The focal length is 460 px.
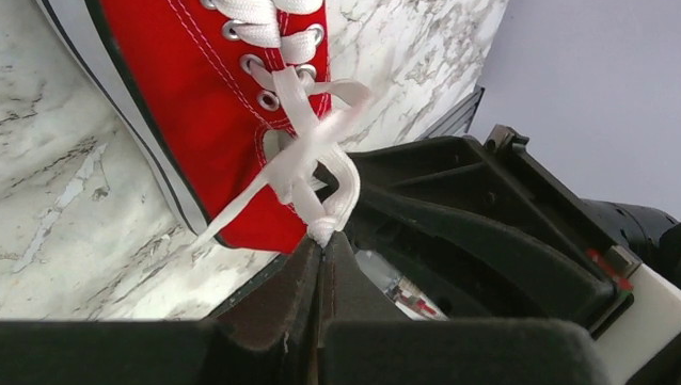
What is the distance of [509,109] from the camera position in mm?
767

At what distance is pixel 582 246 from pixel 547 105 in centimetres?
62.6

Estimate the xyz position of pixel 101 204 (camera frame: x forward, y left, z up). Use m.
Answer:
(0.191, 0.098, -0.005)

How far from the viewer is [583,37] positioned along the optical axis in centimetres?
65.5

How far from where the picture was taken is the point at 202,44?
0.499 ft

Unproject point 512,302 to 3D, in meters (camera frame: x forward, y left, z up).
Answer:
(0.188, -0.071, -0.045)

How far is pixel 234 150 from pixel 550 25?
0.640 meters

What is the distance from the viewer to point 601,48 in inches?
25.51

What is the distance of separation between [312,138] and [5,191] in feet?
0.336

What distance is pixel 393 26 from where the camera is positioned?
0.355 meters

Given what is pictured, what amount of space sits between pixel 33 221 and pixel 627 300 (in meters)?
0.215

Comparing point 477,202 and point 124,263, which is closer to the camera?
point 477,202

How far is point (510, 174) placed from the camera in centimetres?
20.8

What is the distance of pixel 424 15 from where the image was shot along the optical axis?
1.308 ft

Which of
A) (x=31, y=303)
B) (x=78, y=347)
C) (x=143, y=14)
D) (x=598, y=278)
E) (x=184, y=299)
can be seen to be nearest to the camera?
(x=78, y=347)

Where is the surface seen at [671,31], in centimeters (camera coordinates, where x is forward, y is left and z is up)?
(59.4, -43.9, 21.4)

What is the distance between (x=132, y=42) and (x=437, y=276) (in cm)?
14.2

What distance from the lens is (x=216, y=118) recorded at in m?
0.175

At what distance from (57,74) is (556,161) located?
761mm

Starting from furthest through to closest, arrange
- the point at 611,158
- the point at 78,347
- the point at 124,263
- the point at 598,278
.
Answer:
the point at 611,158 → the point at 124,263 → the point at 598,278 → the point at 78,347

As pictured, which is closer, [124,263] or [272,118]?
[272,118]

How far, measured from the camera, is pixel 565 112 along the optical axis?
718mm

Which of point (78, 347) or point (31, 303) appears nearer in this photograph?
point (78, 347)
